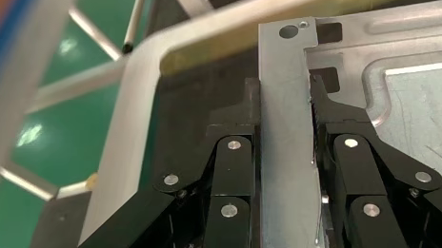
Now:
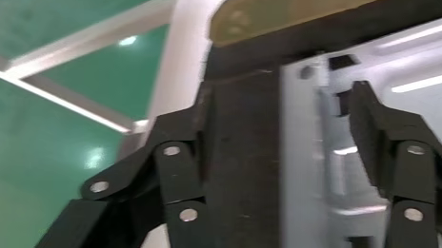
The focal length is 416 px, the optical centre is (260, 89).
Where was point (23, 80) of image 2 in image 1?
out of view
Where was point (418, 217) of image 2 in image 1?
on the gripper
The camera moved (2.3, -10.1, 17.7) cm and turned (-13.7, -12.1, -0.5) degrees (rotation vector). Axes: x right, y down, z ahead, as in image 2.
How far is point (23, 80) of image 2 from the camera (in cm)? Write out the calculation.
Same point in image 1: out of view, so can't triangulate
Depth ≈ 79.7 cm
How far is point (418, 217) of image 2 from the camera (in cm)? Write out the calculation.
Same point in image 1: it moves with the camera, so can't triangulate
Depth ≈ 9.3 cm
